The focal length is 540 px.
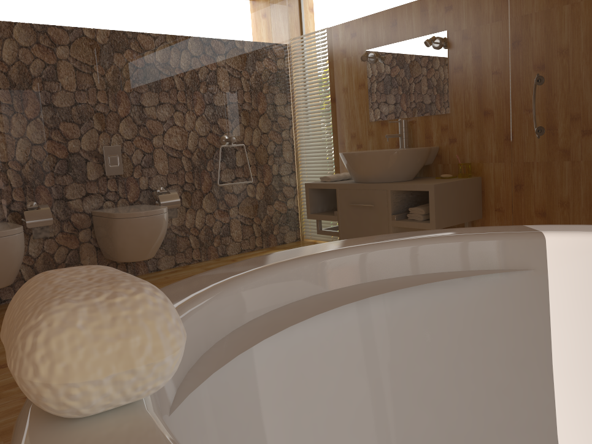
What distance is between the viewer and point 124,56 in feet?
12.2

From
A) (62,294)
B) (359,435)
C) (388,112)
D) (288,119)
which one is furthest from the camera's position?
(288,119)

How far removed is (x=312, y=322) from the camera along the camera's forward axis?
74cm

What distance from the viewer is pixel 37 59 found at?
3372 mm

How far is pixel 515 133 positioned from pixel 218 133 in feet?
7.94

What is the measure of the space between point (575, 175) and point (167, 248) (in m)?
2.74

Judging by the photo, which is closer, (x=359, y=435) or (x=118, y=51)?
(x=359, y=435)

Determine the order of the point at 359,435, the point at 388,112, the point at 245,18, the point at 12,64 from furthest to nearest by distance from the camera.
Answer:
the point at 245,18 → the point at 388,112 → the point at 12,64 → the point at 359,435

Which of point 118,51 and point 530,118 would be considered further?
point 118,51

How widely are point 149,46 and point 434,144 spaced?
2104 millimetres

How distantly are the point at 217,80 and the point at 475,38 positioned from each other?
1920 mm

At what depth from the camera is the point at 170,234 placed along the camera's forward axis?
4034 millimetres

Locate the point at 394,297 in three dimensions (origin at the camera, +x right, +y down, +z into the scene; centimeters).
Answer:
(15, 11, 81)

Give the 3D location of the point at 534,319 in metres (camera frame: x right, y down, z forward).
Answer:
(0.36, 0.15, 0.82)

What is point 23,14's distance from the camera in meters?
3.31

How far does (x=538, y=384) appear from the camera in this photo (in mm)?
821

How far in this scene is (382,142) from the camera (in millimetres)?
4020

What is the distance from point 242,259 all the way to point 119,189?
42.1 inches

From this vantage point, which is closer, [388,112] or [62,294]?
[62,294]

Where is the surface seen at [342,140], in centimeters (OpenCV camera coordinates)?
(37, -65, 433)

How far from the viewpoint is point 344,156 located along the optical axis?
3.64m

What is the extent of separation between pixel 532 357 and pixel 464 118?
288cm

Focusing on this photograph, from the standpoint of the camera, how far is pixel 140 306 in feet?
1.07
